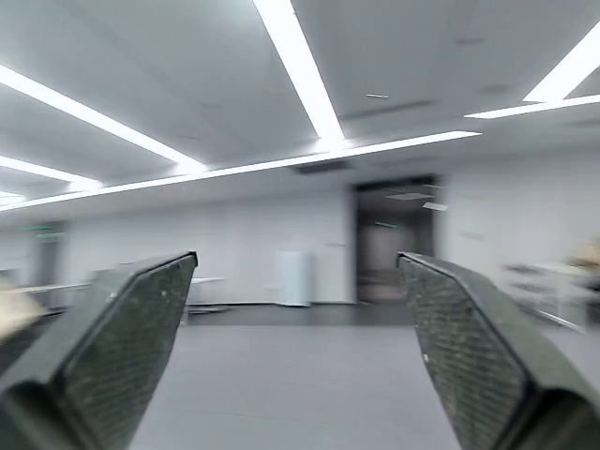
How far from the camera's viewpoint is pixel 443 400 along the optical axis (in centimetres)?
7.4

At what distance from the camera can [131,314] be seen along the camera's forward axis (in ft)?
0.217

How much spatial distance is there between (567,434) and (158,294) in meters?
0.091

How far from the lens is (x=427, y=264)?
8.1cm

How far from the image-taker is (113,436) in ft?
0.202

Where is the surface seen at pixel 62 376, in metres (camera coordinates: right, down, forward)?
(-0.042, 0.024, 0.050)

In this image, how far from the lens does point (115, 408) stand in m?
0.062

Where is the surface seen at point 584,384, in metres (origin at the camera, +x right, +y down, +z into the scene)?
(0.050, 0.025, 0.048)

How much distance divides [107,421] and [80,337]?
2.0cm

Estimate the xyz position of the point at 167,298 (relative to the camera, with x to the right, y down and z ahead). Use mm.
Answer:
(-36, 16, 80)

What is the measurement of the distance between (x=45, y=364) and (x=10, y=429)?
0.037ft

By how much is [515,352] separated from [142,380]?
0.082 metres

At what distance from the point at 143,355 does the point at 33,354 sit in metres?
0.022

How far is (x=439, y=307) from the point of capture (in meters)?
0.075

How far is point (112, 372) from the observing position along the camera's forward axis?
0.201 feet

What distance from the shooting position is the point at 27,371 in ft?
0.160

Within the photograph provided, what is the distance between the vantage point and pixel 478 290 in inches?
2.60

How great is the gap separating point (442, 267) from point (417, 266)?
0.036ft
